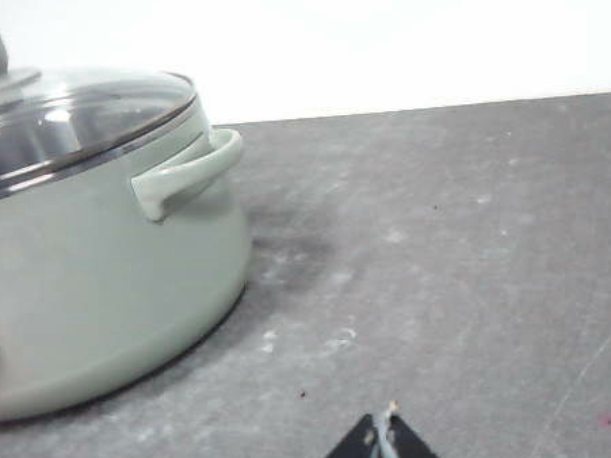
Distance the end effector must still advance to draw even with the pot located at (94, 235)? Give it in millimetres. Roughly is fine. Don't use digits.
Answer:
one hundred eighty-two millimetres
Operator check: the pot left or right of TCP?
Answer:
left
